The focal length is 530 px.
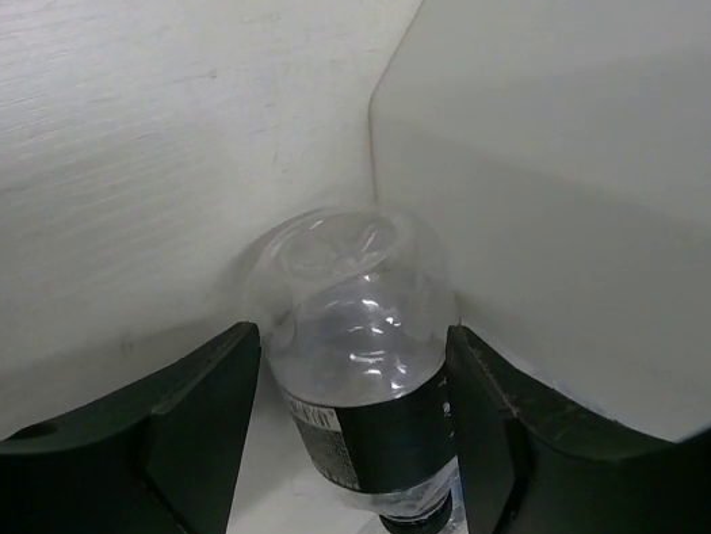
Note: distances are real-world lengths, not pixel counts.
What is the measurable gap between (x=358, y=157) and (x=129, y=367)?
0.097 meters

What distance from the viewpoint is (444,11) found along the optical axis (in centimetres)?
16.6

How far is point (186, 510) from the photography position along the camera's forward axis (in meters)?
0.093

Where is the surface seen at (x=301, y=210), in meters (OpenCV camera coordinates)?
(-0.017, -0.018, 0.172)

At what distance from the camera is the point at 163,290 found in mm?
150

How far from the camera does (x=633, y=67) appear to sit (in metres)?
0.116

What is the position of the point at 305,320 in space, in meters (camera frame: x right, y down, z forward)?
(-0.014, 0.015, 0.145)

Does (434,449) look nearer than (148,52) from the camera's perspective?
No

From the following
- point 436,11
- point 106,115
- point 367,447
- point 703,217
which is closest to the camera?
point 703,217

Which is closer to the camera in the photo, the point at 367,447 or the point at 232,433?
the point at 232,433

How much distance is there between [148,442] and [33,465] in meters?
0.027

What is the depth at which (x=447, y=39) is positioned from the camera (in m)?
0.160

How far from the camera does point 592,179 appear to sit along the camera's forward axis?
0.121 m

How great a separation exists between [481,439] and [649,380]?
5.4 centimetres

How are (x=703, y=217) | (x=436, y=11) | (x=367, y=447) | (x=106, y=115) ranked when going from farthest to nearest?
1. (x=436, y=11)
2. (x=367, y=447)
3. (x=106, y=115)
4. (x=703, y=217)

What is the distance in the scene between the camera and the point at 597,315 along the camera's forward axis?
129 mm

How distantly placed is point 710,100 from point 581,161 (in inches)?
1.08

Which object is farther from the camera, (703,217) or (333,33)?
(333,33)

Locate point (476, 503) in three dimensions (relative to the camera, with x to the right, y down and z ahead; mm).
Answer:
(24, 46, 103)

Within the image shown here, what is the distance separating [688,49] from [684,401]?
77mm

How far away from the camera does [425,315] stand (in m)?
0.151

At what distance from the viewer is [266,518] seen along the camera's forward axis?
205 millimetres

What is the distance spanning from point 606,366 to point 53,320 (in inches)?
5.46
